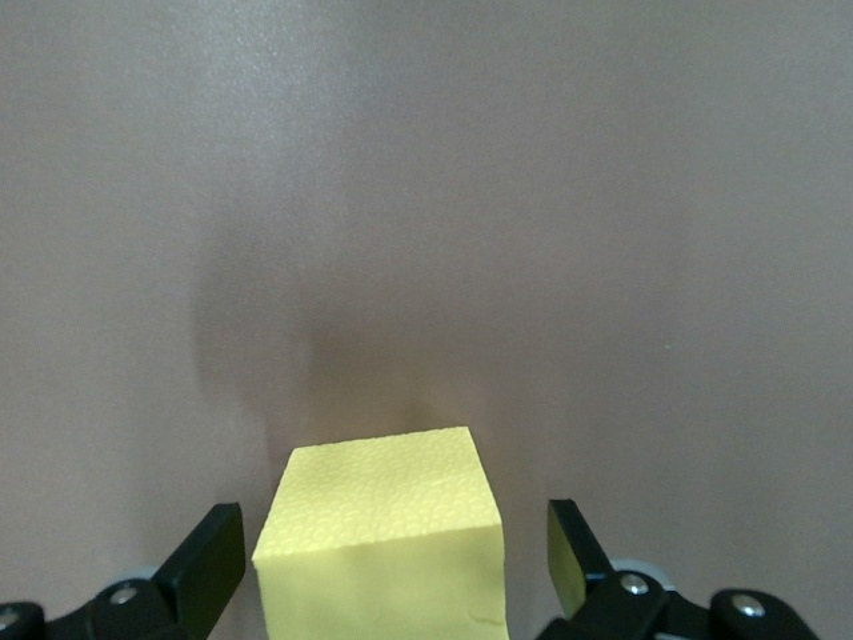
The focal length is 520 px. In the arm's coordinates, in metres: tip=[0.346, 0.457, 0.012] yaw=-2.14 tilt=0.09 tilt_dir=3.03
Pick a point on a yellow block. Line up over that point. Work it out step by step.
Yellow block: at (380, 546)
Going straight down, the gripper lands at: (395, 509)
Offset right in the image ≈ -0.002 m
Offset up in the image ≈ 0.019 m (as if seen from straight overhead; perspective puts the point's pixel below the landing spot)
Image right, in the arm's axes = (cos(yaw), sin(yaw)) = (cos(-2.14), sin(-2.14)) = (-0.539, -0.842)
Image up, in the arm's axes = (-sin(yaw), cos(yaw)) = (0.842, -0.539)
Move = offset right × image right + offset up × image up = -0.002 × (-0.539, -0.842) + 0.019 × (0.842, -0.539) = (0.017, -0.009) m
Goal = tip + move = (0.346, 0.457) + (0.017, -0.009) = (0.363, 0.448) m
Length of the move = √(0.017² + (-0.009)²) = 0.019 m
Lined up to begin with (within 0.02 m)? 0.019 < 0.02, so yes
